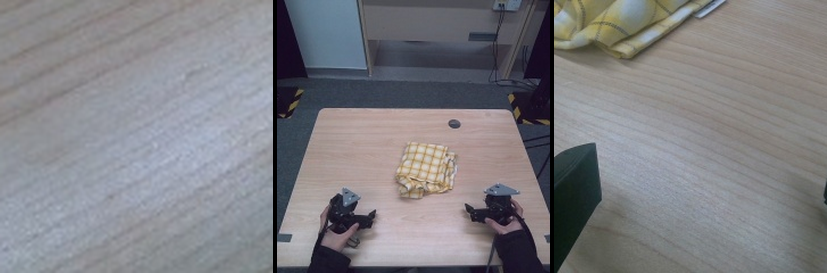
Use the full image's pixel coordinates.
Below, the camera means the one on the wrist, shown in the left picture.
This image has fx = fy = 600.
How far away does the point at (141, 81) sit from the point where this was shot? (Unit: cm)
Approximately 11.2 cm
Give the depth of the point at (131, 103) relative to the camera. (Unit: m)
Approximately 0.110 m
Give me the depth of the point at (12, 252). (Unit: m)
Approximately 0.098 m
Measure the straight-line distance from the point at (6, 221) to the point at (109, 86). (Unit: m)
Approximately 0.031 m
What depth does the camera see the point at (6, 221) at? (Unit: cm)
Approximately 10.0 cm
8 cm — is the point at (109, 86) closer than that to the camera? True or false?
False
